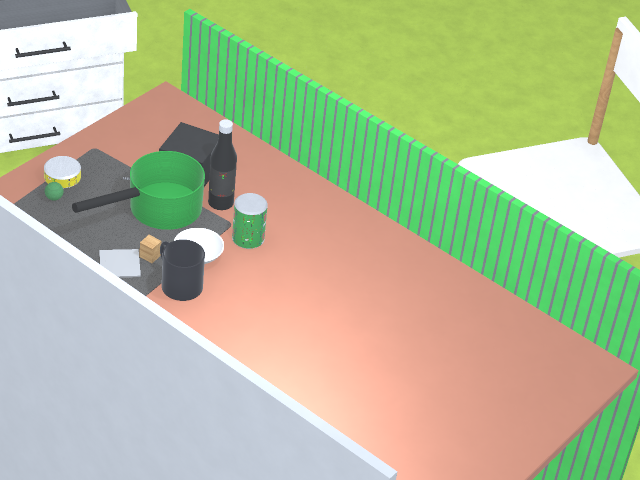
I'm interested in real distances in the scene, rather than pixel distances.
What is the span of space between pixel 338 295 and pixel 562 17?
2.37 m

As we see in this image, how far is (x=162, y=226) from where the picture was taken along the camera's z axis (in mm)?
3749

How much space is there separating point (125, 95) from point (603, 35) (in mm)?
1665

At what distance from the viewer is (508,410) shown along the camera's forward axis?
343.6cm

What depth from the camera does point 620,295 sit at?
358.8cm

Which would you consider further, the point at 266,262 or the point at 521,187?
the point at 521,187

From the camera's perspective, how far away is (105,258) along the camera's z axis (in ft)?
12.01

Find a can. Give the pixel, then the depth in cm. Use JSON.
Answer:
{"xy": [249, 220], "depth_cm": 367.3}

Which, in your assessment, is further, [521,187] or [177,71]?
[177,71]

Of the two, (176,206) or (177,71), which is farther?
(177,71)

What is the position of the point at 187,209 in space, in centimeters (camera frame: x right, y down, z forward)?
(-30.0, -6.9, 373.7)

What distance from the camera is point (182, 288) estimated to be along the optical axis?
356.4 centimetres

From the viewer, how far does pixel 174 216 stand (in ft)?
12.24

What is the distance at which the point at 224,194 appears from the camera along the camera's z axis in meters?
3.79

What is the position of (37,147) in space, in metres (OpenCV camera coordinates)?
(-0.841, -0.275, 4.916)

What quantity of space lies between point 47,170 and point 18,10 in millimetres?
956

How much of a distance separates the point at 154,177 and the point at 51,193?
0.806 feet

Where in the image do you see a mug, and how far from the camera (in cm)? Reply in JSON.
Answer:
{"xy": [182, 269], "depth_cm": 352.6}

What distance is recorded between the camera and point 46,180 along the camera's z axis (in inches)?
150.80
